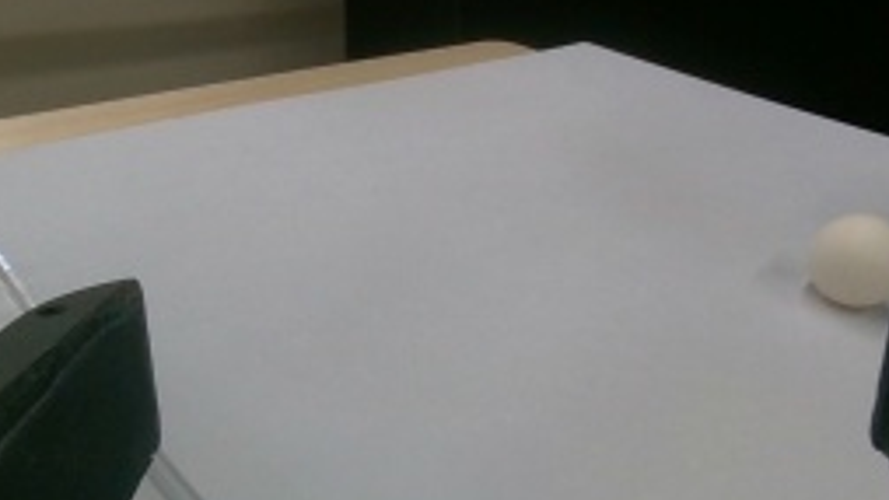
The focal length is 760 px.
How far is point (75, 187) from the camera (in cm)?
36.2
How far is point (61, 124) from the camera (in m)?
0.481
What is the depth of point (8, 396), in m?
0.064
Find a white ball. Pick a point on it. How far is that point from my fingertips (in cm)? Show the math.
Where the fingertips would meet: at (502, 309), depth ≈ 11.4 cm
White ball: at (862, 253), depth ≈ 31.1 cm
Ahead = object depth - fingertip depth = 31.1 - 11.4 = 19.7 cm
Right of the fingertips ≈ 16.5 cm
Down from the fingertips ≈ -1.0 cm
Straight-line distance = √(ahead² + right² + down²) = √(19.7² + 16.5² + (-1.0)²) = 25.7 cm
